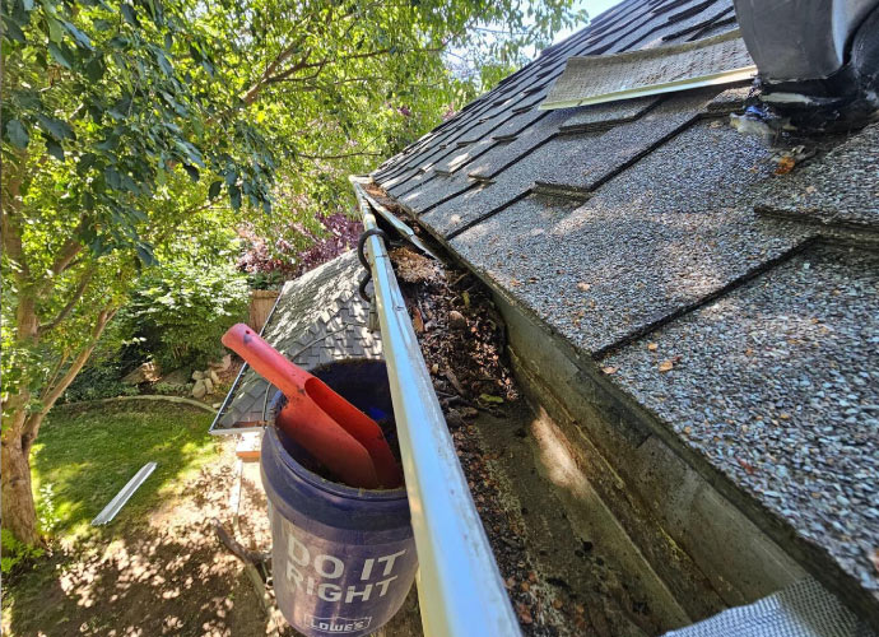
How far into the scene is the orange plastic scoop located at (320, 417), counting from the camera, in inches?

about 24.7 in

